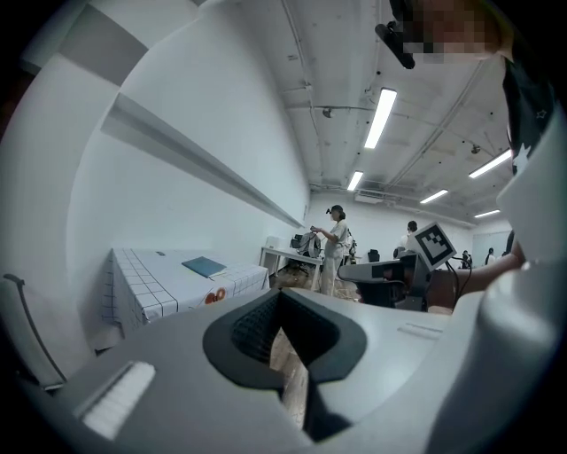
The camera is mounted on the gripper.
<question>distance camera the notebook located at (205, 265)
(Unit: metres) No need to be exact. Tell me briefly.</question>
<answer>Roughly 0.7m.</answer>
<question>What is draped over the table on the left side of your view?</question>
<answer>It is a white tablecloth with a dark grid pattern.</answer>
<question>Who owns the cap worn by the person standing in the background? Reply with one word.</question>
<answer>Unknown</answer>
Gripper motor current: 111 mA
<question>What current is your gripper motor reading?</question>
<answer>It reads 111 mA.</answer>
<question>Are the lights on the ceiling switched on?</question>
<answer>Yes, they are on.</answer>
